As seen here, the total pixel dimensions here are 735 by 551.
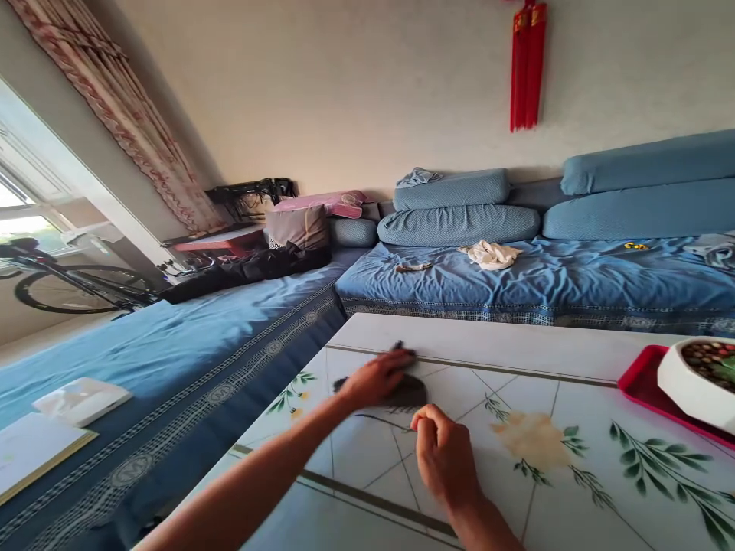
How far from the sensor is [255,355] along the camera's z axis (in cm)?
85.6

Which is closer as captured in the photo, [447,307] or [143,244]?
[447,307]

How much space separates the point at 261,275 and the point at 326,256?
36.5cm

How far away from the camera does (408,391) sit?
0.439 meters

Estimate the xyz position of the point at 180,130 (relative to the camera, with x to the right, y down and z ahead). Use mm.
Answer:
(-1312, -1373, 1909)

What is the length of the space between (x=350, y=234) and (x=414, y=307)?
0.790 m

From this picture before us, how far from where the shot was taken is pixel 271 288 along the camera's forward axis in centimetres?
125.1

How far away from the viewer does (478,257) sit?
1018 millimetres

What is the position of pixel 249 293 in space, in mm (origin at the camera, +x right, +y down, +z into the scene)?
(-565, 116, 1273)

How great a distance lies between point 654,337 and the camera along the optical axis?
40.8 centimetres

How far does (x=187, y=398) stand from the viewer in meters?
0.720

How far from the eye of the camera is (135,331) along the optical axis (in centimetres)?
117.7

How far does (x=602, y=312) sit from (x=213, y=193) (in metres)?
2.921

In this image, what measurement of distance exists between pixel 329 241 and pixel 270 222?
1.674ft

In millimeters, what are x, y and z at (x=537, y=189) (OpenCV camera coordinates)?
(856, -578, 1088)

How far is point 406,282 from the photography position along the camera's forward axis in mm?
991

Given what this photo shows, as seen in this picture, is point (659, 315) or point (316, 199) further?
point (316, 199)

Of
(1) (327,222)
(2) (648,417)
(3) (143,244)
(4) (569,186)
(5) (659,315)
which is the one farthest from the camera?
(3) (143,244)

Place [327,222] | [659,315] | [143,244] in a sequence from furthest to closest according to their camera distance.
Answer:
[143,244] > [327,222] > [659,315]

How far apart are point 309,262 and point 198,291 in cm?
62.1

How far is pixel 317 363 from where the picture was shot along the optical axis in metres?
0.597

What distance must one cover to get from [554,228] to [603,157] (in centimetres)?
41.6

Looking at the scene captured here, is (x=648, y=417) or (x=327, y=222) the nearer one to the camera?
(x=648, y=417)
